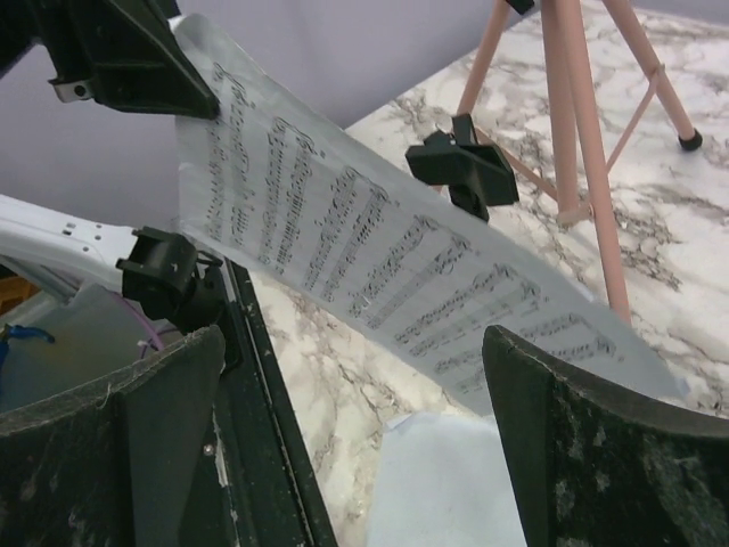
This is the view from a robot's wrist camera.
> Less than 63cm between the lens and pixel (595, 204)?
yep
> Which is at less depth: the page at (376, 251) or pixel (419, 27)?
the page at (376, 251)
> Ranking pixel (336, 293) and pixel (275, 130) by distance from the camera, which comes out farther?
pixel (336, 293)
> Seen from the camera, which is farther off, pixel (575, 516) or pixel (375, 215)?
pixel (375, 215)
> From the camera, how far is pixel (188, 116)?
23.5cm
